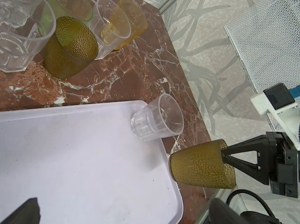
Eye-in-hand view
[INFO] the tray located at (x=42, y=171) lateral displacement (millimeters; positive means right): -115
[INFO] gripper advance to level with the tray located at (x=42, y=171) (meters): 0.12
